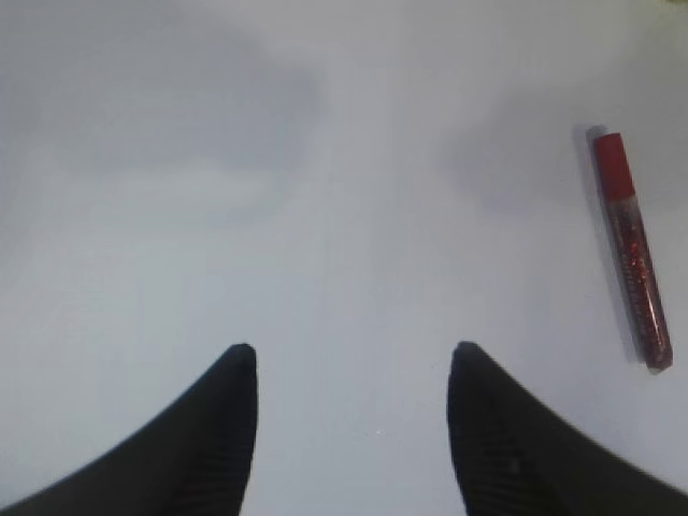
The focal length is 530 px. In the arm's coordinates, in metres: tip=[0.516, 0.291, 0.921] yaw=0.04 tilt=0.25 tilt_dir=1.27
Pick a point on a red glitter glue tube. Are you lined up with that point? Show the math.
Red glitter glue tube: pixel (627, 226)
Spot straight below the gripper: (324, 264)
Gap right in the picture ≈ 0.152 m
Gap up in the picture ≈ 0.020 m
Picture right, in the arm's axes = (cos(yaw), sin(yaw)) = (cos(0.04), sin(0.04)) = (0.999, 0.040)
Picture up, in the arm's axes = (-sin(yaw), cos(yaw)) = (-0.040, 0.999)
Move = gap right × picture right + gap up × picture up = 0.152 × (0.999, 0.040) + 0.020 × (-0.040, 0.999) = (0.151, 0.026) m
Target = tip + move = (0.516, 0.291) + (0.151, 0.026) = (0.667, 0.317) m
Distance to move = √(0.151² + 0.026²) = 0.153 m
Lined up (within 0.02 m)? 0.153 ≥ 0.02, so no
